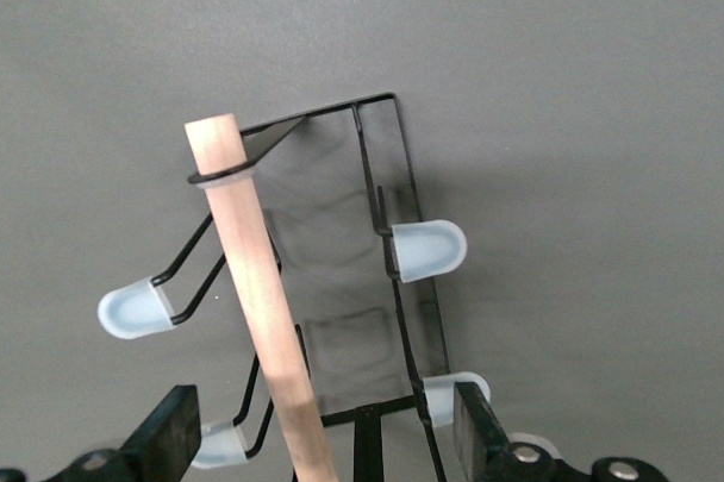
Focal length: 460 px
alignment move for the rod near (x=258, y=283)?
Adjust 1.8 centimetres to the left and 5.2 centimetres up.

